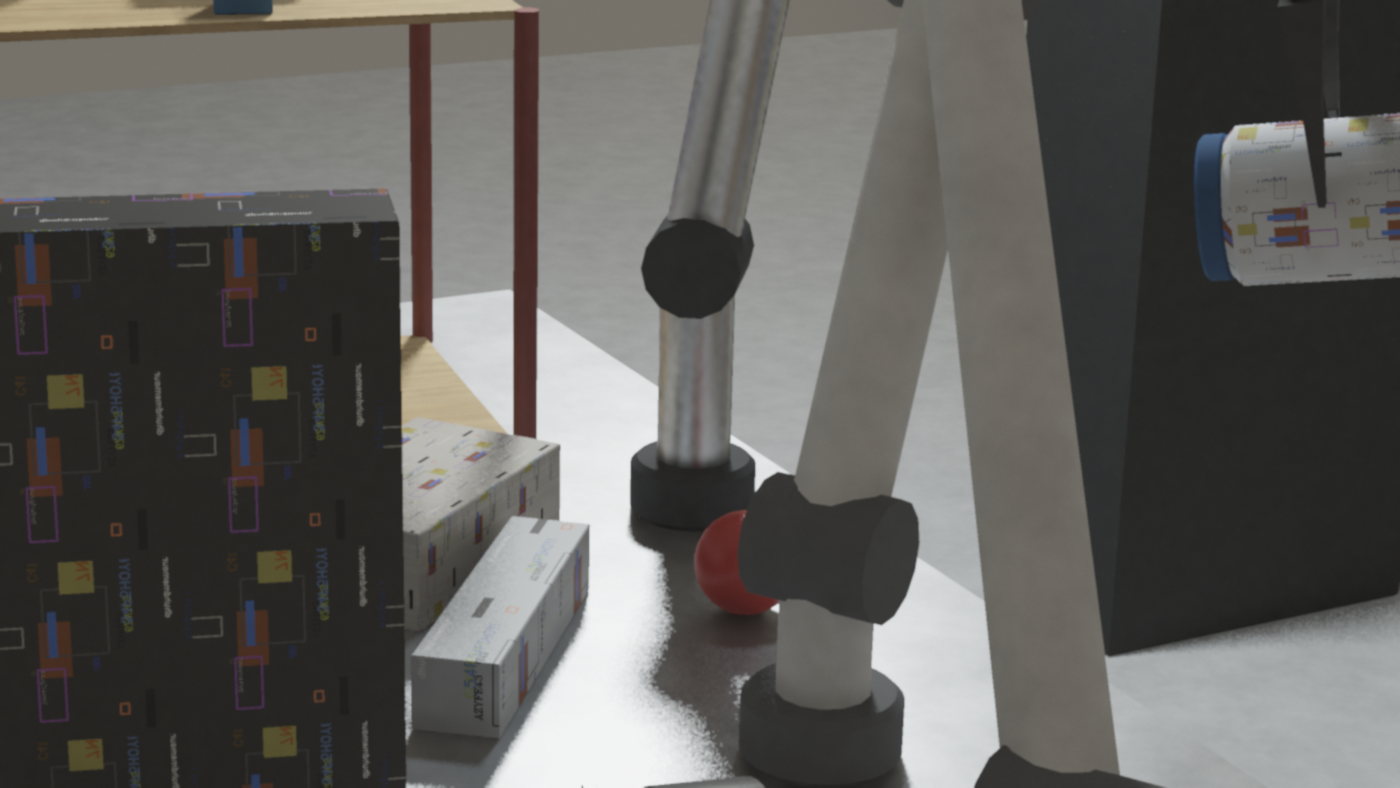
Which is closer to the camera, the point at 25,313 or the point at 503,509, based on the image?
the point at 25,313

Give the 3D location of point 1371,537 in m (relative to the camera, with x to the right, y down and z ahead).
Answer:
(0.881, 0.188, 3.481)

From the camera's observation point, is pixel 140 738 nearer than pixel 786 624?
Yes

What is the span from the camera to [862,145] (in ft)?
19.343

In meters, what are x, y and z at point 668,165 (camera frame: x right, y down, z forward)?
(-0.067, -0.489, 5.678)

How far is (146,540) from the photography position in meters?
1.136

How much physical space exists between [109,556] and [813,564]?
31.8 centimetres

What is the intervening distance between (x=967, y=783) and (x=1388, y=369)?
228.0 centimetres

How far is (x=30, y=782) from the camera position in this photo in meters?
1.161

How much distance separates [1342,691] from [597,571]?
1.962m

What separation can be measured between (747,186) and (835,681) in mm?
367

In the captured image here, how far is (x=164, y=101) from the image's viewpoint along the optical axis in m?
6.135

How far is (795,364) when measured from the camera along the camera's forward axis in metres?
4.410

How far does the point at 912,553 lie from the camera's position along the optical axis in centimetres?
125.9

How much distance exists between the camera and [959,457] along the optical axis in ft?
13.140

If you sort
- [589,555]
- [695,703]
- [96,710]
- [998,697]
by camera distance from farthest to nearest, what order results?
[589,555], [695,703], [96,710], [998,697]

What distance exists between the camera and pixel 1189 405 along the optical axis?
3264 mm
